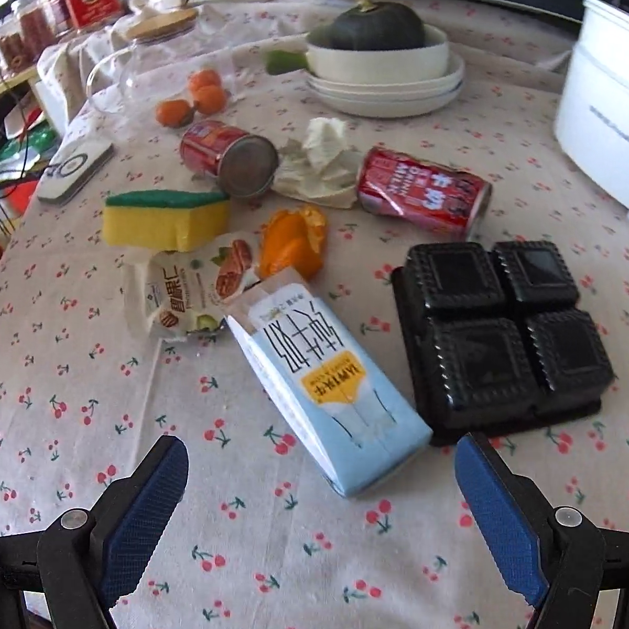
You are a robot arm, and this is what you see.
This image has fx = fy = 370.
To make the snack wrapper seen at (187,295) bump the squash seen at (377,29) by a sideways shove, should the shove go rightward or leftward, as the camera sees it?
rightward

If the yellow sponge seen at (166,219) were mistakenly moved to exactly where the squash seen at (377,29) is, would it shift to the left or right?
right

